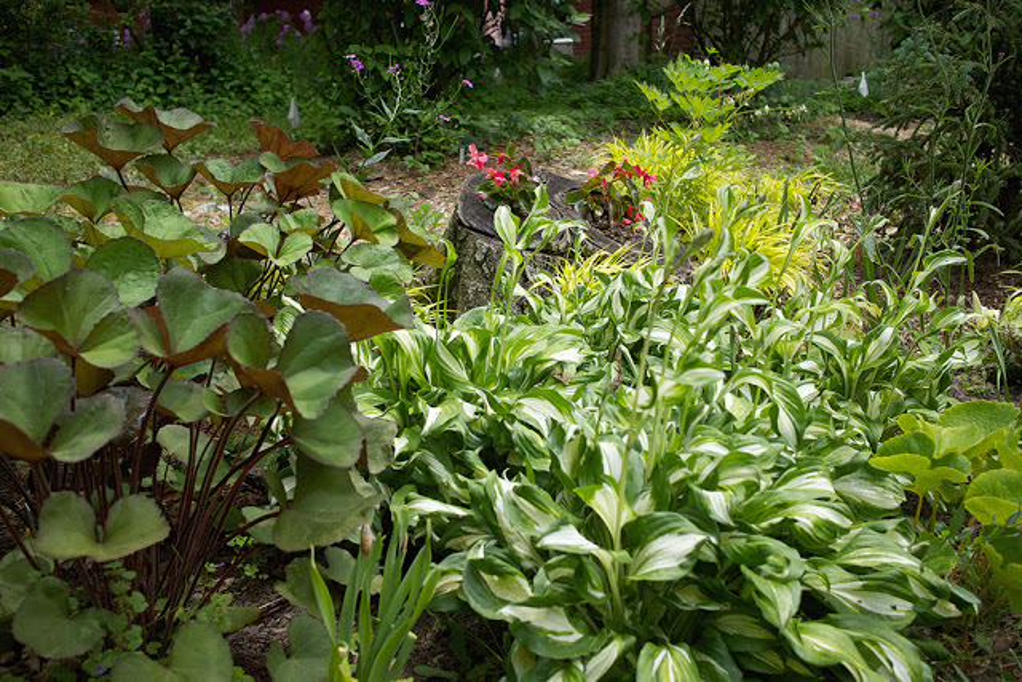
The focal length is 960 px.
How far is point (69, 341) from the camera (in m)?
1.354
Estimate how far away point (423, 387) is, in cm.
201.7
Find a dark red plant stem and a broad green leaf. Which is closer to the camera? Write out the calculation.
Dark red plant stem: pixel (142, 433), depth ≈ 146.1 cm
Broad green leaf: pixel (83, 534), depth ≈ 130.9 cm
Depths: 130.9 < 146.1
Closer to the camera: broad green leaf
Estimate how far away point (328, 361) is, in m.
1.375
